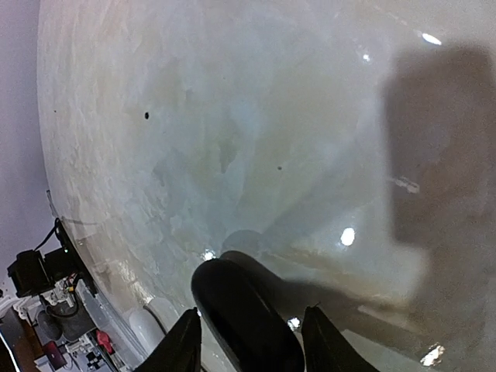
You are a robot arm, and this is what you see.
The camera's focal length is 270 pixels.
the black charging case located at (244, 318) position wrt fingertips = 0.1 inches left; 0.1 inches up; 0.0 inches back
